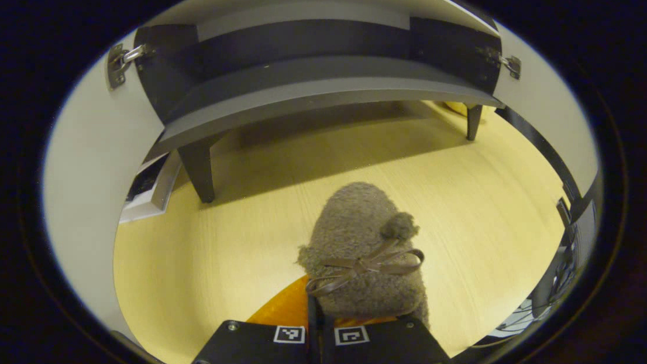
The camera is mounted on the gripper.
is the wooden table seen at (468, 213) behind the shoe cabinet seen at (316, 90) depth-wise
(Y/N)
Y
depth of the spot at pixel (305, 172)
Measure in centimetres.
24.4
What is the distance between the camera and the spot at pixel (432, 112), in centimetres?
35.7
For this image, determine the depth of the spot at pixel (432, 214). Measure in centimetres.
19.0
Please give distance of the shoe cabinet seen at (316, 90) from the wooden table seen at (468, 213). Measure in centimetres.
23.8
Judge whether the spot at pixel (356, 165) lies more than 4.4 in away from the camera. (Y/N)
Y
